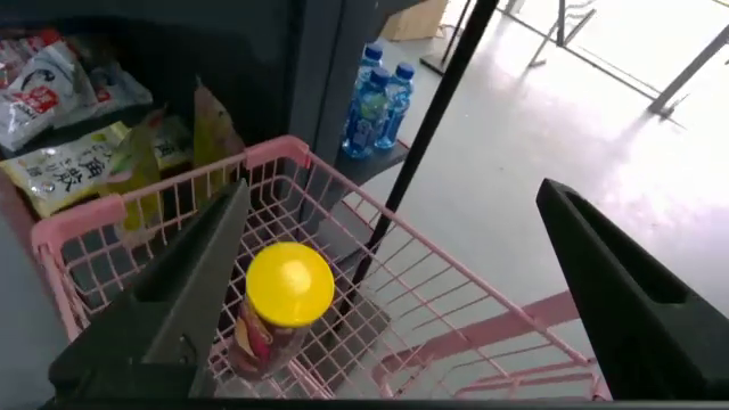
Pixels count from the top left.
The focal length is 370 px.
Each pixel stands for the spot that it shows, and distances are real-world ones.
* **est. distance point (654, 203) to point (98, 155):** 2561 mm
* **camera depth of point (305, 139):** 563 mm
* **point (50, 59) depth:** 673 mm
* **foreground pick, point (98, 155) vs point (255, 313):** point (255, 313)
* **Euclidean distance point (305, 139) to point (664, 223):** 2248 mm
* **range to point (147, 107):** 754 mm
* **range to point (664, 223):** 2014 mm
